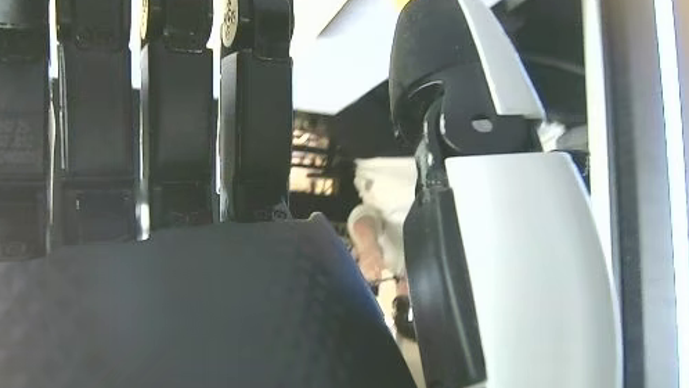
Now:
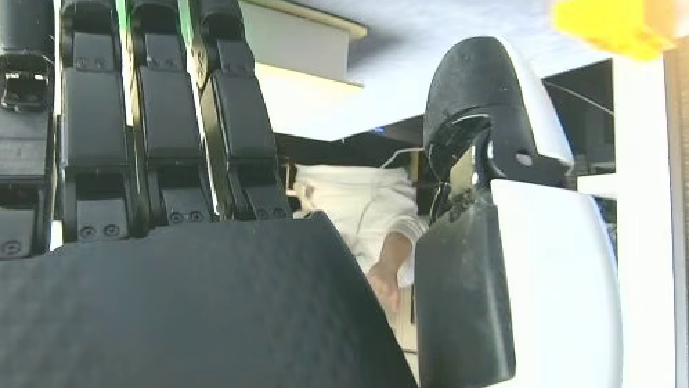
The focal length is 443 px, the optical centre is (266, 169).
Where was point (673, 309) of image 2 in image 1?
[606, 235]
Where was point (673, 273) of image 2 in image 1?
[606, 206]
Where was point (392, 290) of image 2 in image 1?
hidden
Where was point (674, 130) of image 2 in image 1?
[604, 88]
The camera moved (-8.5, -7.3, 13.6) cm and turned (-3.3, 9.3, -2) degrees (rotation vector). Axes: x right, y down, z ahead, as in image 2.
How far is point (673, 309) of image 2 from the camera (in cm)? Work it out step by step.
Match in image 1: (606, 235)
Lens distortion: too large to triangulate
Depth by eye ~ 37.6 cm
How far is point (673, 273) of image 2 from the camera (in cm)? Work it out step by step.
Match in image 1: (606, 206)
Lens distortion: too large to triangulate
Depth by eye ~ 38.3 cm
